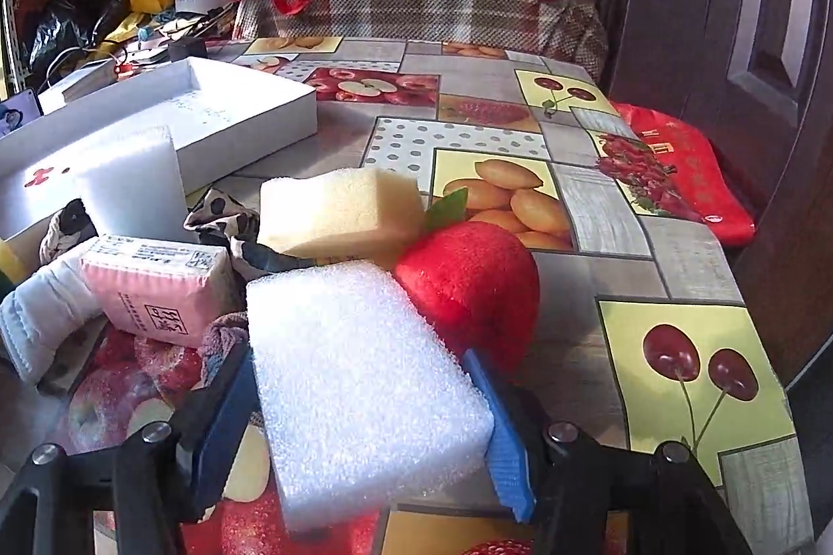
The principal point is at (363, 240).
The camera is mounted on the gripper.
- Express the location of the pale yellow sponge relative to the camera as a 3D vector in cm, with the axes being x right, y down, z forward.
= -0.6, -1.2, 13.6
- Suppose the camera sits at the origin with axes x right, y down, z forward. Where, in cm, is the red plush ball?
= 3.9, 1.4, 13.9
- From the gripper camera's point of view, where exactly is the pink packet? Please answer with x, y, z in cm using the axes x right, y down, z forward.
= -8.5, 1.8, 15.9
